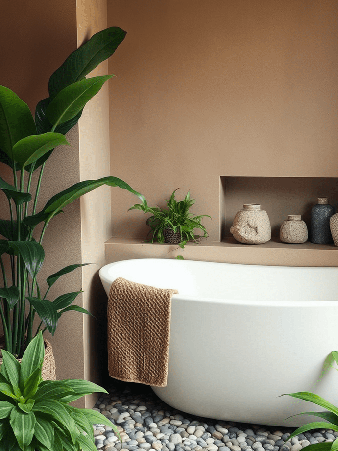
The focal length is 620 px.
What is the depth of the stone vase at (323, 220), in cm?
332.6
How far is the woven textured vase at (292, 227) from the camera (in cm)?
332.0
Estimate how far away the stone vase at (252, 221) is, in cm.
328.7
